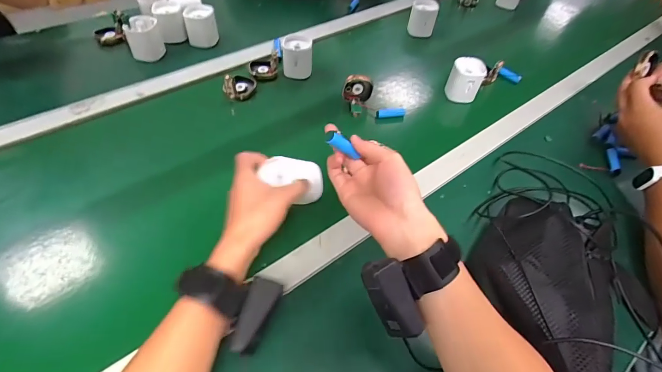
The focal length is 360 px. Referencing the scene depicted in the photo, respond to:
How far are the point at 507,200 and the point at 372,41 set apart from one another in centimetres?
60.3

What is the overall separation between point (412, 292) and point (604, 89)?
2.360 feet

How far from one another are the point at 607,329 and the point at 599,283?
0.05 metres

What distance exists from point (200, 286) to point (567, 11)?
2.71 meters

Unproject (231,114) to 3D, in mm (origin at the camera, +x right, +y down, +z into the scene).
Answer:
(-187, -134, 666)

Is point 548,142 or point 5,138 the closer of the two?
point 5,138

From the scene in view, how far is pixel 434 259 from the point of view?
0.31 meters

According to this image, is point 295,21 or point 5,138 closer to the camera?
point 5,138

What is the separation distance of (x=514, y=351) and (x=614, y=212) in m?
0.37

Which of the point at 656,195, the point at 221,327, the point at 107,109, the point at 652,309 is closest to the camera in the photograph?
the point at 221,327

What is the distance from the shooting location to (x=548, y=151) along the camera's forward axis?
62.9cm

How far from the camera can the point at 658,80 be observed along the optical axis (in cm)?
57.8

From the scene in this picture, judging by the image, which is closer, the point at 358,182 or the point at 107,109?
the point at 358,182

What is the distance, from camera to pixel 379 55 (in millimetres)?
922

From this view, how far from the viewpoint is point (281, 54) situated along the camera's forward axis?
2.322 feet

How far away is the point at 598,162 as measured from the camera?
63.1 cm

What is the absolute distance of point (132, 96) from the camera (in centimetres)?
64.2

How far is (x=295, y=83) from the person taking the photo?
0.71 metres

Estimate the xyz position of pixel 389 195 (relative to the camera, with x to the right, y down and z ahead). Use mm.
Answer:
(56, 9, 341)

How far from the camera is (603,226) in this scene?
0.45 metres

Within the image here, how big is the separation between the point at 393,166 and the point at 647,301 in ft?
1.28

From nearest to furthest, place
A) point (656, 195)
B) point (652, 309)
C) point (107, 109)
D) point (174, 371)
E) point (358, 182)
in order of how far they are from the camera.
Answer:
point (174, 371) → point (358, 182) → point (652, 309) → point (656, 195) → point (107, 109)

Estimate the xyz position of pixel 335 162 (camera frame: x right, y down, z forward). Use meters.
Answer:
(0.005, -0.026, 0.386)
